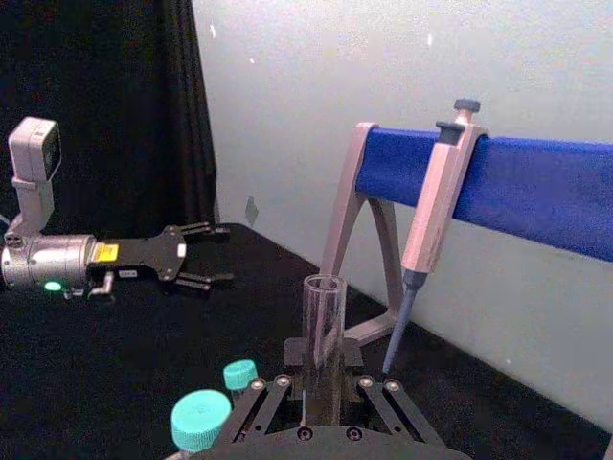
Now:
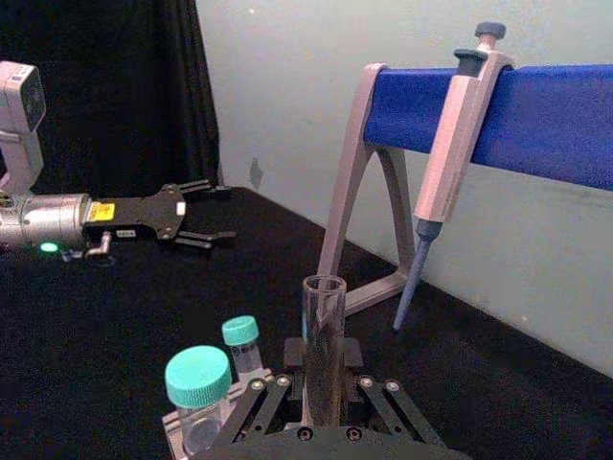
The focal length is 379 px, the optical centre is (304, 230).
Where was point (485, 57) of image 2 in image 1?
[462, 128]
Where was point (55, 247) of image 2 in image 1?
[58, 286]
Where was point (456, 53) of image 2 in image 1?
[438, 124]
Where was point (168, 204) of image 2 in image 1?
[169, 246]
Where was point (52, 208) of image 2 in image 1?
[58, 248]
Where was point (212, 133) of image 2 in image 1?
[209, 170]
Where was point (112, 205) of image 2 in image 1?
[115, 246]
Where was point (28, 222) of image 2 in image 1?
[35, 262]
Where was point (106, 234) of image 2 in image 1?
[109, 274]
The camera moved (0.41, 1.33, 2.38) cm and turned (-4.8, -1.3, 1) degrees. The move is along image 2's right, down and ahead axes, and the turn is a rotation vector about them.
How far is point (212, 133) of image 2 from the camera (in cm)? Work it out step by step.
Same point in image 1: (209, 170)
Lens distortion: small
With the camera's turn undone = (209, 170) rotated by (4.8, 1.3, -1) degrees = (215, 139)
Shift in y = 139 - 133 = 6 px, too small to triangulate
Estimated depth ≈ 99.4 cm
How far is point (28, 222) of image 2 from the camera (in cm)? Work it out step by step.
Same point in image 1: (35, 262)
Lens distortion: small
With the camera's turn undone = (35, 262) rotated by (4.8, 1.3, -1) degrees = (49, 234)
Shift in x = 49 - 28 = 21 px
Pixels from centre = 49 - 304 = -255 px
Depth = (focal length × move right - pixels from centre × move ahead) / shift = (379 × 0.41 - (-255) × 2.38) / 21 = (155.39 - (-606.9)) / 21 = 762.29 / 21 = 36.3 cm
